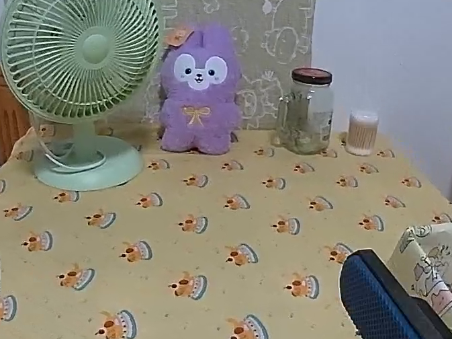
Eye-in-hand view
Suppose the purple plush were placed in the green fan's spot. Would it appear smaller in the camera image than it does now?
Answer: no
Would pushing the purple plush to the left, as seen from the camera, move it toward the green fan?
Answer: yes
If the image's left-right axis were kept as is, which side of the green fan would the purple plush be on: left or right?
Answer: right
